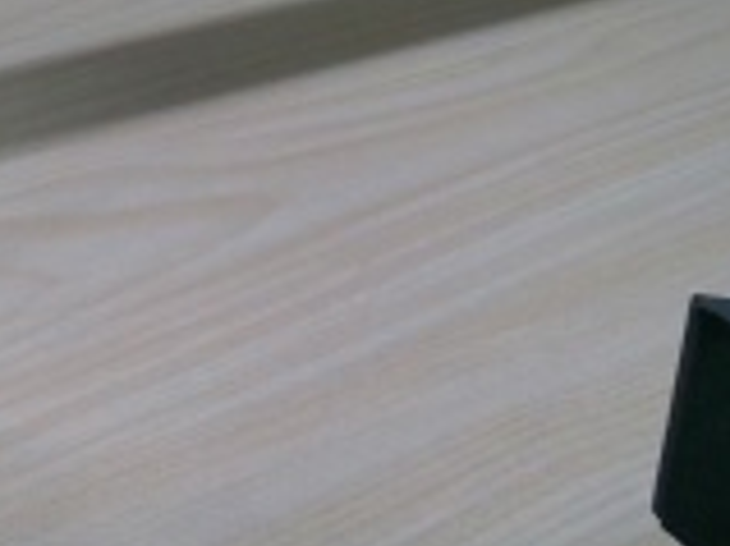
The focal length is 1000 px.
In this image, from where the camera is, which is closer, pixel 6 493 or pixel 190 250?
pixel 6 493

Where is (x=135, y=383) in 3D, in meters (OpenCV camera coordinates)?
(-0.047, 0.022, 0.198)

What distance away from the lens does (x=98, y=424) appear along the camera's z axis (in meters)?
0.187

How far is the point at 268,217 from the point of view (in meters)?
0.253

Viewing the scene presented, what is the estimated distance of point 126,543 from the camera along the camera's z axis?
0.548 ft

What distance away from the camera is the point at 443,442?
0.200 metres

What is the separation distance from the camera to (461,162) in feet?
0.944

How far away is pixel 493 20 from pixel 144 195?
17.0 cm

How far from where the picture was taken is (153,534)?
0.170 m

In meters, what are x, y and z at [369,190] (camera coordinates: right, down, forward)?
(0.000, -0.022, 0.270)

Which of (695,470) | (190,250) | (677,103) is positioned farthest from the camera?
(677,103)

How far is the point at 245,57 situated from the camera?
0.324 m

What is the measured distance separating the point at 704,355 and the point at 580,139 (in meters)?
0.210

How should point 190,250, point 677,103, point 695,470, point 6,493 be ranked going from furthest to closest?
1. point 677,103
2. point 190,250
3. point 6,493
4. point 695,470

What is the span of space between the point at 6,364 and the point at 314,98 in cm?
14.4

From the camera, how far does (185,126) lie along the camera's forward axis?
0.930 ft

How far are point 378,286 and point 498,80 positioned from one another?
0.399 ft

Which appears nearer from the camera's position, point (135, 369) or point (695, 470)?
point (695, 470)

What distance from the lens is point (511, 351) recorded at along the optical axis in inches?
8.90

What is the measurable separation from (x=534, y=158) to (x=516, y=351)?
85 mm

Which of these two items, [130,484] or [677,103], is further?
[677,103]

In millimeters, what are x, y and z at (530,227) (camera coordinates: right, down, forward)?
(40, -11, 266)

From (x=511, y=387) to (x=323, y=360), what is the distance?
0.039 meters
